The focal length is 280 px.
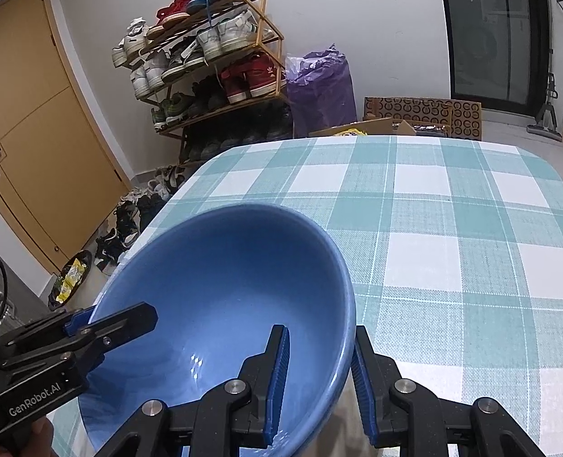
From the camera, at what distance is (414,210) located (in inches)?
12.00

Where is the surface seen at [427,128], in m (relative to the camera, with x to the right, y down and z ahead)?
(0.548, -0.411, 0.922)

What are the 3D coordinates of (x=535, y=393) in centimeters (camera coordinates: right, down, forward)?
(19.3, 12.1, 11.5)

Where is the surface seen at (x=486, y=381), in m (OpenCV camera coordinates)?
(0.155, 0.113, 0.144)

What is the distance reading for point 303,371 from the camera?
0.139 meters

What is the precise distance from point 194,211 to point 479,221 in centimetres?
41.8

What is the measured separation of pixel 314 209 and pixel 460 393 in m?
0.271

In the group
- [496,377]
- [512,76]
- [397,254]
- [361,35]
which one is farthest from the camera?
[512,76]

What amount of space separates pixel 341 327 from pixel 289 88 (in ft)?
2.982

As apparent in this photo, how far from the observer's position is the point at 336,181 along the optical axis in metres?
0.393

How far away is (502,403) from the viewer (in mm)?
124

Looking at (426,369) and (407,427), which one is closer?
(407,427)

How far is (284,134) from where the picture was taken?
1.069 metres

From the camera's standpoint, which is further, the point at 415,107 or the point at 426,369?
the point at 415,107

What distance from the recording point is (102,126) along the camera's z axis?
65.69 inches

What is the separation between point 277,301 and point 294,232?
5.3 cm

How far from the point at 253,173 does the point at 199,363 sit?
1.200 ft

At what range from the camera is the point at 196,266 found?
0.196m

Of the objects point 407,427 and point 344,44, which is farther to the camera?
point 344,44

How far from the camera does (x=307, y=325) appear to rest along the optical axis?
15.3 cm

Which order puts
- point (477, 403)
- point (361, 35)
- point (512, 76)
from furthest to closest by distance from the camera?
point (512, 76), point (361, 35), point (477, 403)

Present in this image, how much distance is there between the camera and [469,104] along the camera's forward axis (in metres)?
0.848

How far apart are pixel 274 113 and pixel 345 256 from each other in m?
1.024
